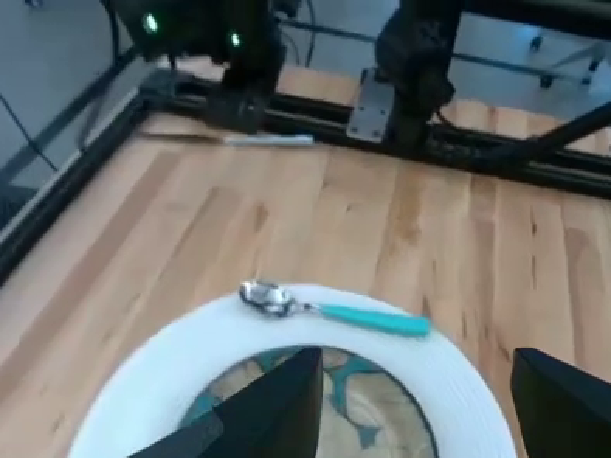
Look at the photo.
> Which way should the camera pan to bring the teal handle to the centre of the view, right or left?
Right.
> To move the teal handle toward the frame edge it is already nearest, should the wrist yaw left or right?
Left.
